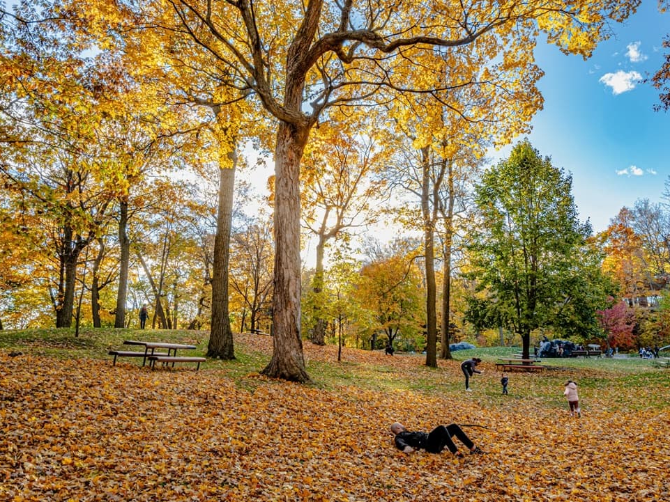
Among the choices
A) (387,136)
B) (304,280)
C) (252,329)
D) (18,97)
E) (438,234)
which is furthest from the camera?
(304,280)

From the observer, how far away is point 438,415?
9.05 metres

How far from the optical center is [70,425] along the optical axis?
5.14m

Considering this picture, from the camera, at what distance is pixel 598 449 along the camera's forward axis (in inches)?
273

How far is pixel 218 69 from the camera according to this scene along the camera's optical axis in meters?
11.9

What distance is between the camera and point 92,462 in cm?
438

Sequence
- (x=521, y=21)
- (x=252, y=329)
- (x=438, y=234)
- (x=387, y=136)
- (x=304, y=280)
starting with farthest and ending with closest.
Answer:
(x=304, y=280)
(x=252, y=329)
(x=438, y=234)
(x=387, y=136)
(x=521, y=21)

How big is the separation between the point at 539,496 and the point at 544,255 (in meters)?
17.1

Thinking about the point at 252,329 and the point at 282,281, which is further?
the point at 252,329

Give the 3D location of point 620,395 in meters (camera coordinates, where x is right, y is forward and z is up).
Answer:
(10.11, 12.49, -5.10)

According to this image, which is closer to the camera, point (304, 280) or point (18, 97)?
point (18, 97)

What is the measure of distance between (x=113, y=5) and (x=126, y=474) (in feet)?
34.0

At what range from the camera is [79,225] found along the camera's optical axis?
6863 mm

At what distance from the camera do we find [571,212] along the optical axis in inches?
783

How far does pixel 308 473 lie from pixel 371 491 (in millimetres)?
892

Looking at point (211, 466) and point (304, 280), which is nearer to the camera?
point (211, 466)

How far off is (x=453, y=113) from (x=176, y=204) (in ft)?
62.2

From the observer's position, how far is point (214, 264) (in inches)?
493

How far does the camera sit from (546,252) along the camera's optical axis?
63.7 feet

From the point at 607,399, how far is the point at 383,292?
1688cm

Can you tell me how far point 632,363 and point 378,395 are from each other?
2308 centimetres

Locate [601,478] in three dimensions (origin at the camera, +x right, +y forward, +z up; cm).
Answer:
(420, 559, -359)

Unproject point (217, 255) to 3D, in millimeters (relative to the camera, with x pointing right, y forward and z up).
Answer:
(-3967, 12749, -142)
